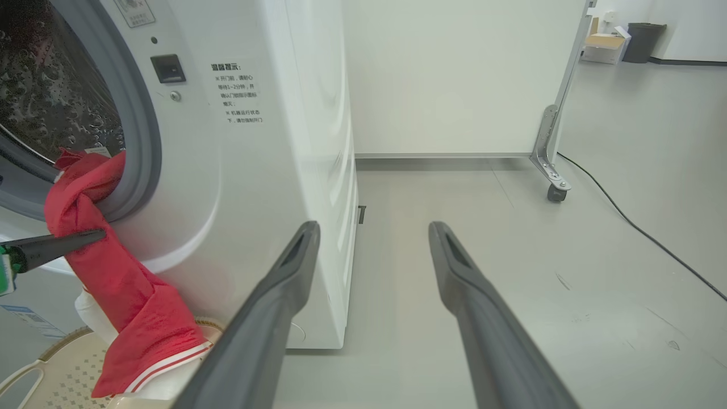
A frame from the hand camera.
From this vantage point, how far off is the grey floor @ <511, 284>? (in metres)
0.601 m
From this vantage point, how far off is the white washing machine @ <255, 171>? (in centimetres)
25.6 cm
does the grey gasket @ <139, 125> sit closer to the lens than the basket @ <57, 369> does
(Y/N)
Y
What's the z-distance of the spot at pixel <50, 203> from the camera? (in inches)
10.8 in
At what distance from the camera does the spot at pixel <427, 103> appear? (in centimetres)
79.7 cm
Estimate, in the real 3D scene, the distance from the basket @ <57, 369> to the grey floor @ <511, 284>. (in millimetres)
786 mm
